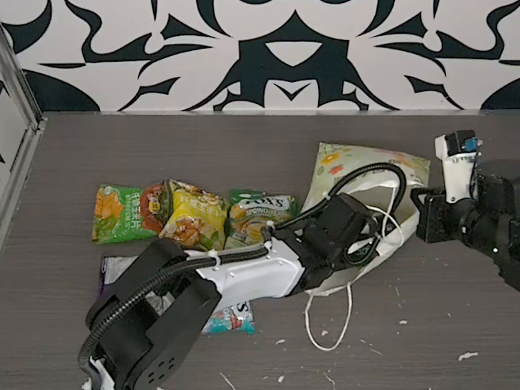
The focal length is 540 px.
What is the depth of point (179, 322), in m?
0.509
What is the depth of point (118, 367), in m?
0.519
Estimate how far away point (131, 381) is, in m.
0.511
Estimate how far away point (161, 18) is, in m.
1.092
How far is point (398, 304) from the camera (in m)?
0.945
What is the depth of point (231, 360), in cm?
88.9
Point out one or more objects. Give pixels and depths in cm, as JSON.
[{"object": "green red snack bag", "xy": [122, 214], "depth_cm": 102.1}]
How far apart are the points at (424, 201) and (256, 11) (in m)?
0.567
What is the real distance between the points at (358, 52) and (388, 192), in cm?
46.8
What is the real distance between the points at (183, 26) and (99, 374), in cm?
75.0
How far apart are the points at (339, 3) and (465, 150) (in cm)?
49.9
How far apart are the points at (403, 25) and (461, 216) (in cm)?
55.7
